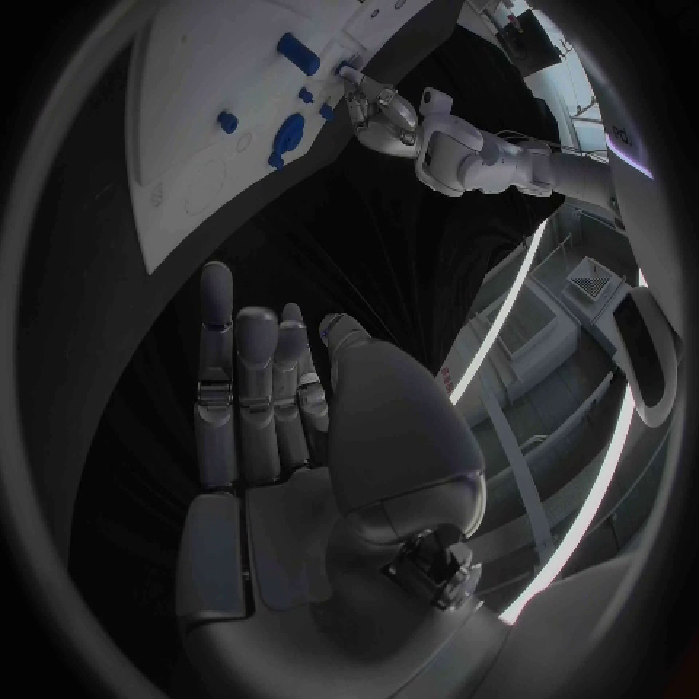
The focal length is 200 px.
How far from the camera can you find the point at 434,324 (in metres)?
1.34

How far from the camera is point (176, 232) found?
0.537 feet

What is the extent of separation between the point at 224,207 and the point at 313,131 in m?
0.23

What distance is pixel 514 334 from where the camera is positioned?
1.73 m

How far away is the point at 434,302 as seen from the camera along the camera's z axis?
1.26 meters

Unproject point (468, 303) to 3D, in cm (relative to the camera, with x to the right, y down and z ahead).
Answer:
(99.9, -29.2, 138.9)

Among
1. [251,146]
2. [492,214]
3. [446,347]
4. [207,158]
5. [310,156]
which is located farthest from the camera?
[446,347]

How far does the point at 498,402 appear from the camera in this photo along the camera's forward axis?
65.78 inches

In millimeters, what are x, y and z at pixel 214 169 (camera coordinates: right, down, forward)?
(-143, -159, 156)

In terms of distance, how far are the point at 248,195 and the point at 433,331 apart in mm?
1366

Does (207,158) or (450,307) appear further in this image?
(450,307)

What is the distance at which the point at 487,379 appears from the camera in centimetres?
187.9

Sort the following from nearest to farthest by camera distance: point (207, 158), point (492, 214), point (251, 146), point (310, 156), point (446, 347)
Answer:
1. point (207, 158)
2. point (251, 146)
3. point (310, 156)
4. point (492, 214)
5. point (446, 347)

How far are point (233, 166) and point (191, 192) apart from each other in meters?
0.07

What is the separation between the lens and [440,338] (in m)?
1.44

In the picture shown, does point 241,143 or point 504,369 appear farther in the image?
point 504,369

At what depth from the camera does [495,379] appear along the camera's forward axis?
1.79m

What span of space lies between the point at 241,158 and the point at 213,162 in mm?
56

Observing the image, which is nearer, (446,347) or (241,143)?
(241,143)

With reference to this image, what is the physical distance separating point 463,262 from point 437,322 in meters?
0.40

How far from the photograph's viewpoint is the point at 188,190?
0.451 feet

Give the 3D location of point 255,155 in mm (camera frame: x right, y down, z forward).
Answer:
(-124, -217, 209)

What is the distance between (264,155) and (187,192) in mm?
147
